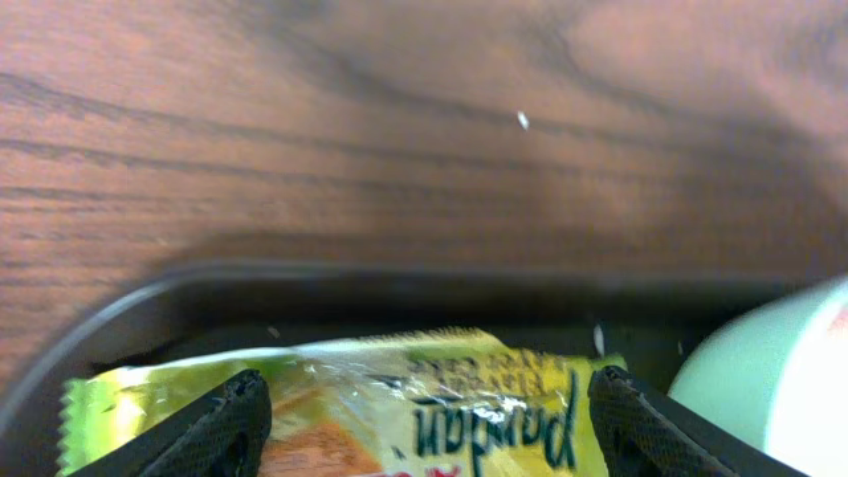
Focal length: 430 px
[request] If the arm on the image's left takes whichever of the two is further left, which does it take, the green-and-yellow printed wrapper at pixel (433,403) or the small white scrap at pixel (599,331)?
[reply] The green-and-yellow printed wrapper.
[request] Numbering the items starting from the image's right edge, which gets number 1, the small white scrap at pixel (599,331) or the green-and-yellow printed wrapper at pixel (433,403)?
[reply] The small white scrap.
